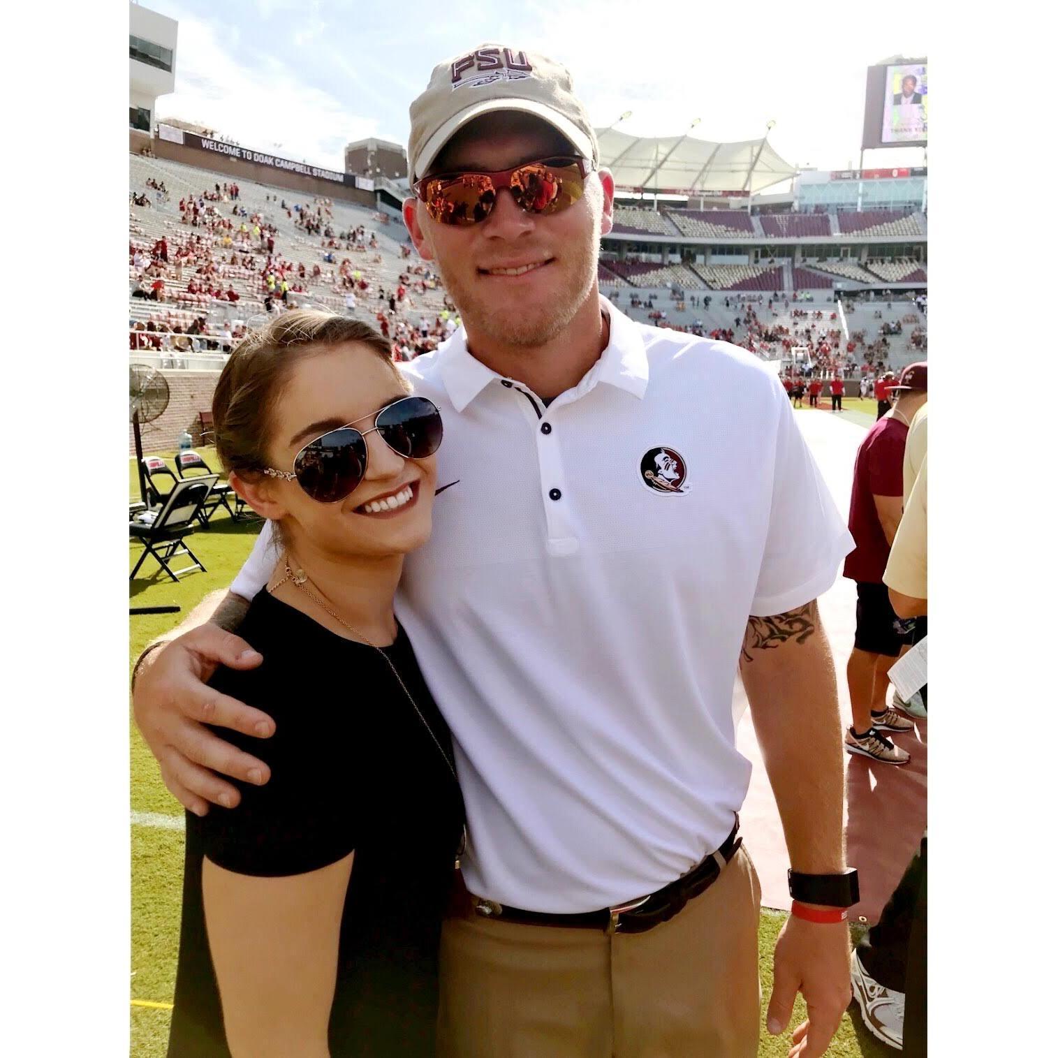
Query: Of the two, the sneaker located at (878, 1006) and the aviator sunglasses located at (350, 447), which one is farther back?
Result: The sneaker.
Query: What depth does the camera see the black wristband located at (825, 887) at?
Result: 118.7 cm.
Query: Tell me the distance between the camera and the tan baseball cap.
Result: 105.5 cm.
Query: What size is the black wristband located at (825, 887) along its longest edge?
Result: 7.7 cm.
